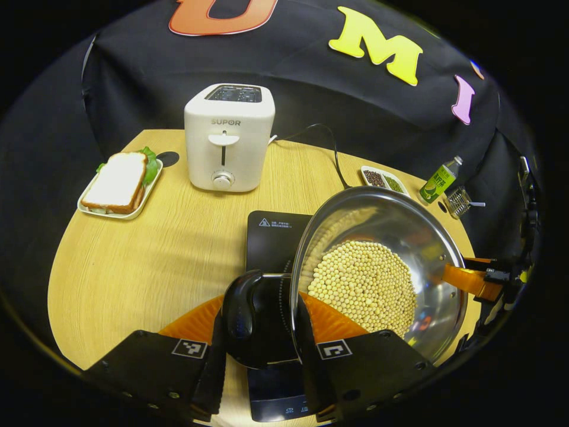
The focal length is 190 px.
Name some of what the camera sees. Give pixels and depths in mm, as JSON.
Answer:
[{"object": "white toaster", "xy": [229, 140], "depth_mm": 201}, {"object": "steel pot", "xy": [401, 216], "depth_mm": 219}, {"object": "sandwich plate", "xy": [119, 186], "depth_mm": 188}, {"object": "black induction cooktop", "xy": [273, 237], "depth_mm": 211}]

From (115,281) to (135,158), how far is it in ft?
0.703

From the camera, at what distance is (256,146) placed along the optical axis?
0.740 ft

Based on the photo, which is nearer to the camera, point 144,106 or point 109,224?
point 109,224

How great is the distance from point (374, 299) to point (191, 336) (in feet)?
0.637

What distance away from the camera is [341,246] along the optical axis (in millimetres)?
219

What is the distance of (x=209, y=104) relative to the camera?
176 mm

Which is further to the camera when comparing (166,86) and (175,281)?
(166,86)

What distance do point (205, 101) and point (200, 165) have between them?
0.328 ft

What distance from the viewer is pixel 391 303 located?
0.181 m

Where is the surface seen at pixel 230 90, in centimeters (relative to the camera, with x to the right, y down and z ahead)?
(-8.6, -23.7, 24.8)

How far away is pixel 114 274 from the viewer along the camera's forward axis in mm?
150

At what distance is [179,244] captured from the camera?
0.210 meters

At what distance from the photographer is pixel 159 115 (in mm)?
376

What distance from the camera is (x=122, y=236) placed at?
0.604 feet

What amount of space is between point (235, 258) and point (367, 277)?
16.4cm

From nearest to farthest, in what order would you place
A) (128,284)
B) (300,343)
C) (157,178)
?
1. (300,343)
2. (128,284)
3. (157,178)

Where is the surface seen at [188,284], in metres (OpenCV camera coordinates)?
(-0.108, 0.093, 0.181)
